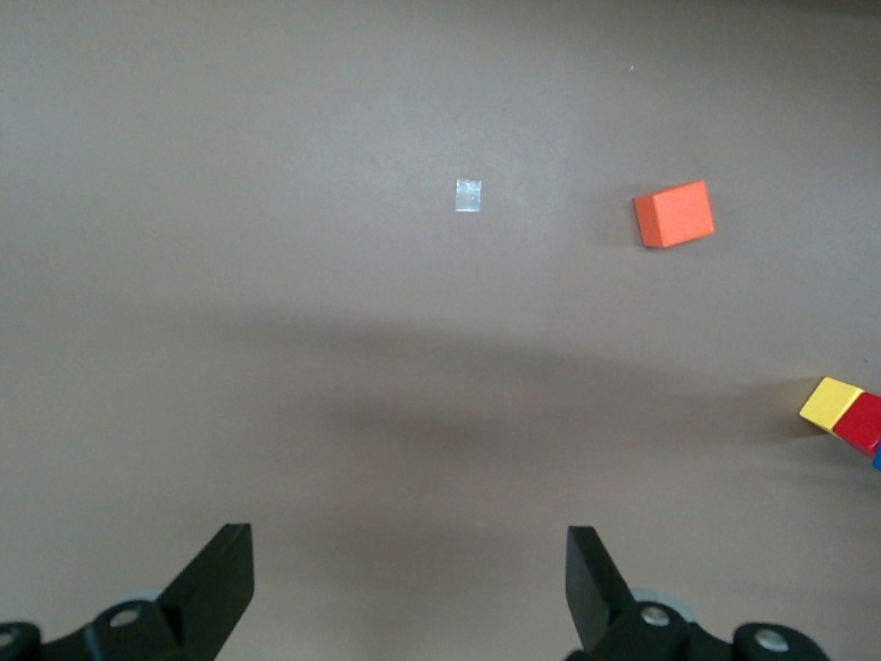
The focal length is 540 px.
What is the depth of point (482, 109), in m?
0.507
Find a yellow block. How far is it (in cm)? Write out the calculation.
Pixel: (833, 395)
Opposite edges: (815, 424), (843, 383)
Apparent size = sqrt((843 - 815)^2 + (424 - 383)^2) = 50 px
Actual size ≈ 5.0 cm
Depth = focal length * actual size / apparent size = 540 * 5.0 / 50 = 54.0 cm
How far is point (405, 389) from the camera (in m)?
0.555
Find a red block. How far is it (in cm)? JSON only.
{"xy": [858, 426], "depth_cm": 50.1}
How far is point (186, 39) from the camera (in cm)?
48.8
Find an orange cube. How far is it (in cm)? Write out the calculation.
Pixel: (675, 214)
Opposite edges: (668, 189), (681, 241)
Apparent size = sqrt((681 - 668)^2 + (241 - 189)^2) = 54 px
Actual size ≈ 4.9 cm
Depth = focal length * actual size / apparent size = 540 * 4.9 / 54 = 49.0 cm
